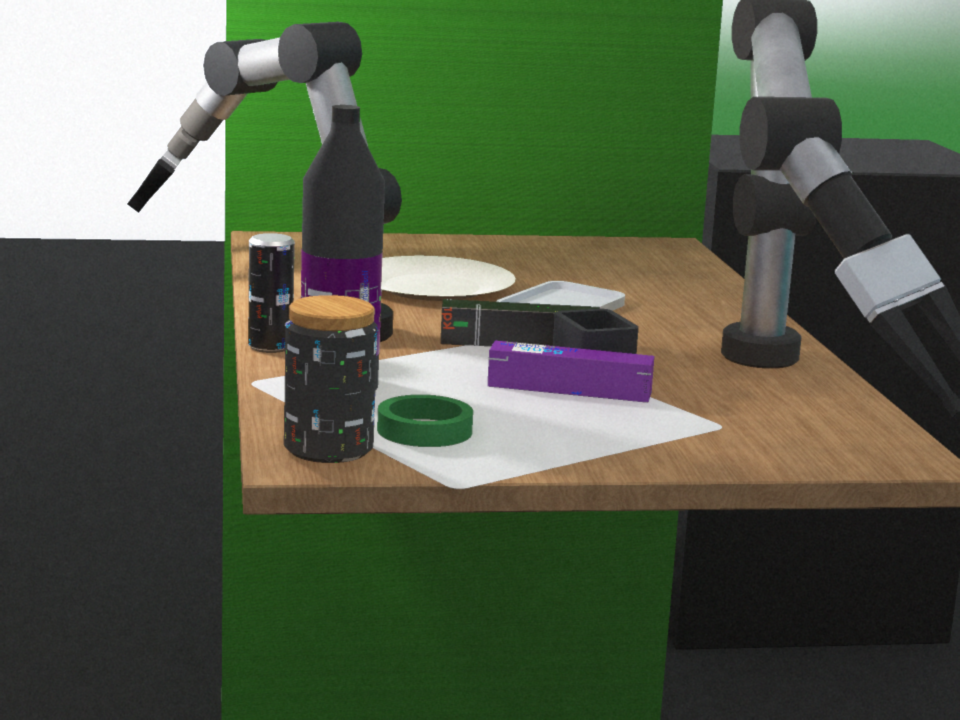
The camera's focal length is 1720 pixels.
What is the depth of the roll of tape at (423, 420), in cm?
175.6
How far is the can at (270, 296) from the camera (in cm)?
202.4
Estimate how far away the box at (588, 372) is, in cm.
192.8
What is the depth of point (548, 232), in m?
2.712
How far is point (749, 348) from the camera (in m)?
2.056
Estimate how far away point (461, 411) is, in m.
1.782
